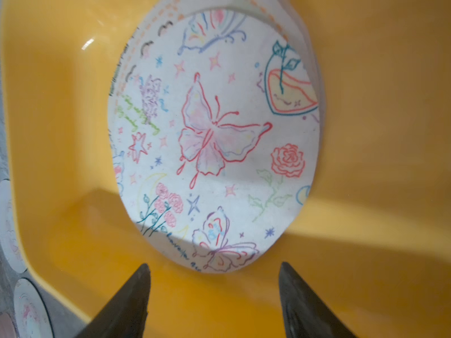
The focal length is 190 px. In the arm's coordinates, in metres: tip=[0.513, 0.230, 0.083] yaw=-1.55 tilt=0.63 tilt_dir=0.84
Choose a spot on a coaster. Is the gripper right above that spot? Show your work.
Coaster: pixel (214, 107)
Where the gripper would land: (247, 242)
Error right in the picture ≈ -0.024 m
Error up in the picture ≈ 0.089 m
Picture right, in the arm's axes = (cos(yaw), sin(yaw)) = (cos(-1.55), sin(-1.55)) = (0.021, -1.000)
Picture up, in the arm's axes = (-sin(yaw), cos(yaw)) = (1.000, 0.021)
Move = error right × picture right + error up × picture up = -0.024 × (0.021, -1.000) + 0.089 × (1.000, 0.021) = (0.088, 0.026) m
Goal = tip + move = (0.513, 0.230) + (0.088, 0.026) = (0.601, 0.256) m
Distance to move = √(0.088² + 0.026²) = 0.092 m
Lined up (within 0.02 m)? 0.092 ≥ 0.02, so no
